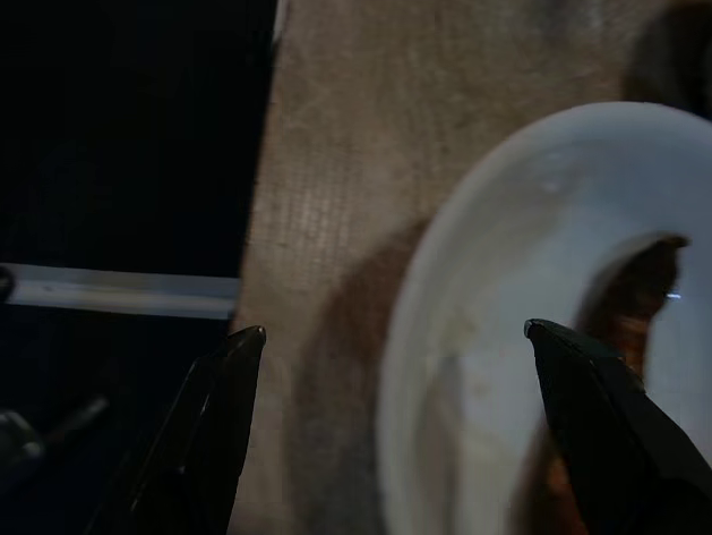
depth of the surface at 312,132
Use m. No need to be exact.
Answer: 0.16 m.
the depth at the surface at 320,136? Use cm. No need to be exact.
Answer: 16 cm.
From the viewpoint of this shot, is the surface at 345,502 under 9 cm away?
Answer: No.
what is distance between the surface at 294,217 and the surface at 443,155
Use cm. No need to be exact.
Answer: 6 cm.
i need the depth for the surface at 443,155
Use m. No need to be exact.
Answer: 0.17 m.
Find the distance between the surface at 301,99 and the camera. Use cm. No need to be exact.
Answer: 16 cm.
